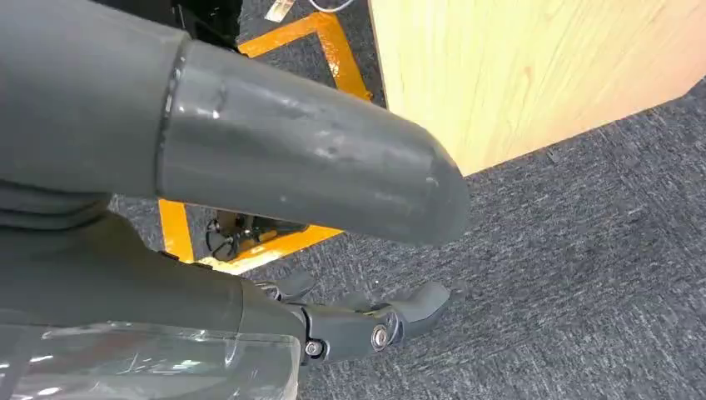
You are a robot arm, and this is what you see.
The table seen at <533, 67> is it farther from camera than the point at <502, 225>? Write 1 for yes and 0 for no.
0
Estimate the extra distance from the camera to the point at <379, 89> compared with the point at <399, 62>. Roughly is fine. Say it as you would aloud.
forty-seven centimetres
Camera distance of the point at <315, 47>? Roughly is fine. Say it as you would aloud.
ninety-one centimetres
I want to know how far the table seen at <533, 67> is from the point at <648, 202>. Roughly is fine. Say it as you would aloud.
forty centimetres
